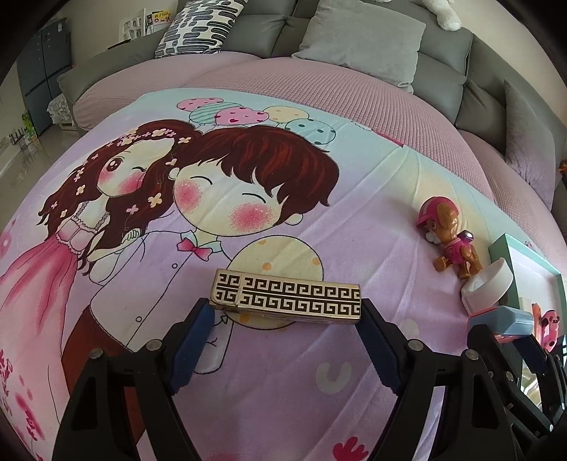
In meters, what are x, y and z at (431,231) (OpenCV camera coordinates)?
(0.127, -0.011, 0.155)

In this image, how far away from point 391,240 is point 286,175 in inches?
3.93

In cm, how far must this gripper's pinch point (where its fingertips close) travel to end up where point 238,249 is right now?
4.4

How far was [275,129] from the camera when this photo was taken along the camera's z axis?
8.36 inches

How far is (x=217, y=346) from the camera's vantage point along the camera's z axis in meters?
0.107

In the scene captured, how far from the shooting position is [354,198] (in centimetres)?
17.2

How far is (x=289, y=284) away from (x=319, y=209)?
0.238ft

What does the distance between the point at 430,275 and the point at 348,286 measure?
3.50 inches

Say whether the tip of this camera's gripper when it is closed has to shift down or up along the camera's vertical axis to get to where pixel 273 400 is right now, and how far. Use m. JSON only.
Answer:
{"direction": "down", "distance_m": 0.048}

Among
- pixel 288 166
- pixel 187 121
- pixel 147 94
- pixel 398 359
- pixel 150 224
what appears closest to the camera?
pixel 398 359

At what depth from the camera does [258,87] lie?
0.327m

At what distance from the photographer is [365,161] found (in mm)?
204

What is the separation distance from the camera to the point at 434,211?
0.145 m

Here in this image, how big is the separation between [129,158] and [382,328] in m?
0.251

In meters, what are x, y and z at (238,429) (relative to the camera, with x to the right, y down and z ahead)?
(-0.023, 0.097, 0.082)

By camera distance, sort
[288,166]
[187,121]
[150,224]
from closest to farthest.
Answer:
[150,224] → [288,166] → [187,121]

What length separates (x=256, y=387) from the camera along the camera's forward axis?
97mm

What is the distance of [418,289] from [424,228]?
60 millimetres

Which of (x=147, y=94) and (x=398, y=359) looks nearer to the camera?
(x=398, y=359)

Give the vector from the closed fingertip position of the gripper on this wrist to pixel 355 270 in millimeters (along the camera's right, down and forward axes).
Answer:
(49, -18, 9)

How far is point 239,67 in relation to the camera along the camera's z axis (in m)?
0.404

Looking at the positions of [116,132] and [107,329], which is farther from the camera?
[116,132]

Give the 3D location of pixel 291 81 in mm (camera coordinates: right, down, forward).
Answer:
(18, -335, 356)

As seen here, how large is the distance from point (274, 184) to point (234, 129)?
3.69 inches

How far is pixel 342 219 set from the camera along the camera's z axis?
15.8 cm

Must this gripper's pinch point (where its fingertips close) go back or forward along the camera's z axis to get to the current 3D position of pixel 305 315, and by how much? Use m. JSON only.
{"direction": "back", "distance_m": 0.030}

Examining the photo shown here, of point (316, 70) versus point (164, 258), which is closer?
point (164, 258)
